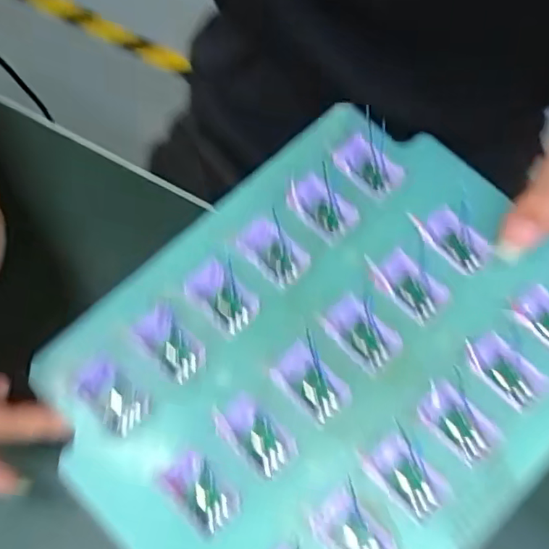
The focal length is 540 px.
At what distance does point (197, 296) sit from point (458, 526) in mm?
146

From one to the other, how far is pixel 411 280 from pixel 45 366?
0.548ft

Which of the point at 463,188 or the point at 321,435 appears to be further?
the point at 463,188

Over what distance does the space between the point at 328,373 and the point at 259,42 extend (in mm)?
295

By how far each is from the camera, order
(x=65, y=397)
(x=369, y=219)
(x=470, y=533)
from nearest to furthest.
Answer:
1. (x=470, y=533)
2. (x=65, y=397)
3. (x=369, y=219)

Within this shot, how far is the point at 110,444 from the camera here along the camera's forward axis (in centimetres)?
21.7

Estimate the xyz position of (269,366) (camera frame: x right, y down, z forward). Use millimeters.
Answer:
(-2, 40, 228)

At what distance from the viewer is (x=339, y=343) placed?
0.769ft

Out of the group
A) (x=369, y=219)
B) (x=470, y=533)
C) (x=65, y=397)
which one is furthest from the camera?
(x=369, y=219)

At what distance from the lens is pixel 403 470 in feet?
0.717

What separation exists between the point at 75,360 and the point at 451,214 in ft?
0.601

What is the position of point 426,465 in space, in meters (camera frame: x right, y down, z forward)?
(0.063, 0.079, 0.213)

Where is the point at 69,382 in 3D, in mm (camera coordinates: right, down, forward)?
(-87, 47, 224)

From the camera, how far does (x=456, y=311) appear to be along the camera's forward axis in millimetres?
242

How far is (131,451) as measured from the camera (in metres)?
0.216

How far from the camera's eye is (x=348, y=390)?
0.225 m

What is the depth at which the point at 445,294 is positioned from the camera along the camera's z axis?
24.6cm

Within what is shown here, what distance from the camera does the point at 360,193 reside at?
265 mm

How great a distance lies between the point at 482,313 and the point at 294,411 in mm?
95

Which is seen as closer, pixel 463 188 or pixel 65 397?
pixel 65 397

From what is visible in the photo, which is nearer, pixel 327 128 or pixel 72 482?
pixel 72 482

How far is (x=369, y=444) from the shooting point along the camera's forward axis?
0.703 feet

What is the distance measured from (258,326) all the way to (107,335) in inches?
2.64
